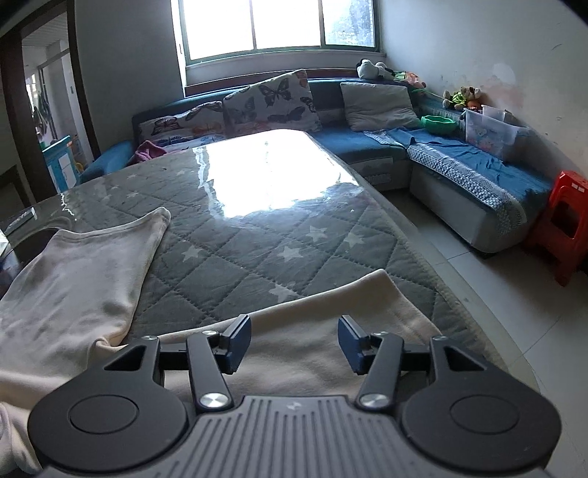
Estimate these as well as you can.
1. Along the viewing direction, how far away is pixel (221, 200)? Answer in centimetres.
Somewhere near 34.4 centimetres.
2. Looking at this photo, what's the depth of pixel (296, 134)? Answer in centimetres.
Around 58.1 centimetres.
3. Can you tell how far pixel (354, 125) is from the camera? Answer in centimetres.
Depth: 176.8 centimetres.
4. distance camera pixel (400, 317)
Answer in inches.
Estimated at 7.3 inches.
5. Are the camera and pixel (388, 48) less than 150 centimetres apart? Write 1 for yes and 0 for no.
0
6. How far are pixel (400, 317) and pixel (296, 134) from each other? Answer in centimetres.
It's about 51.6 centimetres.
